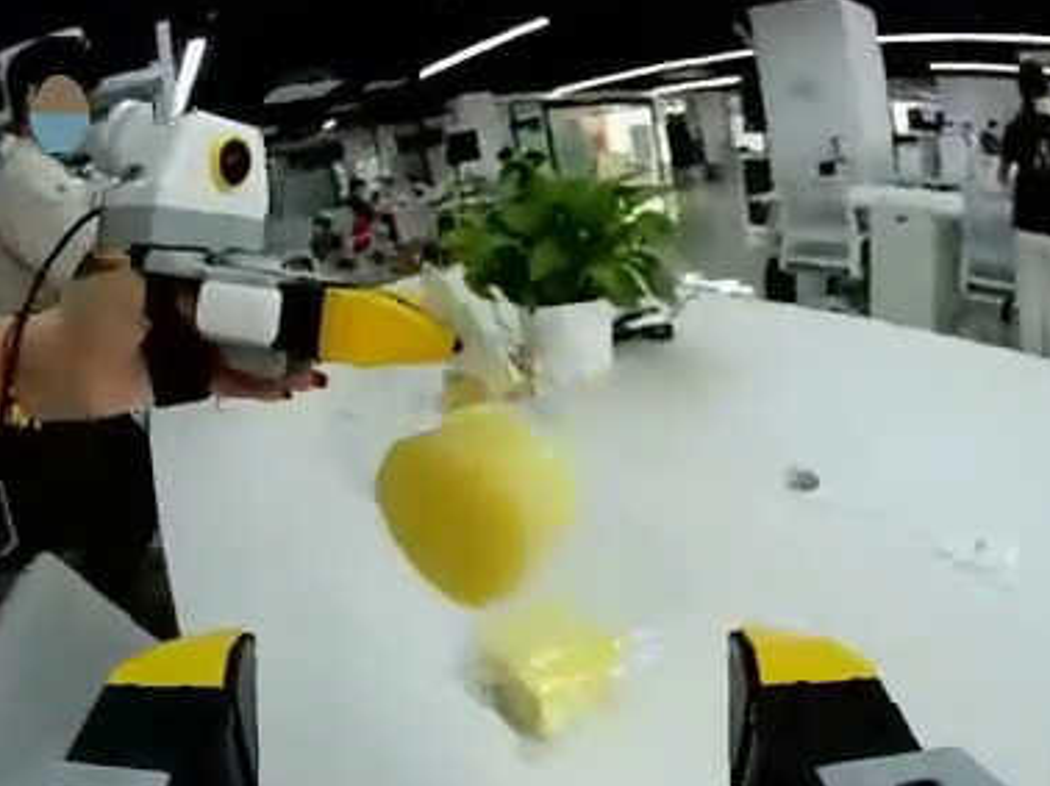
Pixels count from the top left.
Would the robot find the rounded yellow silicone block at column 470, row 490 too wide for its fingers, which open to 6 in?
No.
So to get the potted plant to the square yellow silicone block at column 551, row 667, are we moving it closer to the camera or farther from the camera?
Closer.
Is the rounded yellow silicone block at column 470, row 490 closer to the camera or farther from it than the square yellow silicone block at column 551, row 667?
Closer.
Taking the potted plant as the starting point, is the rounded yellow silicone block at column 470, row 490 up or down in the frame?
Down.
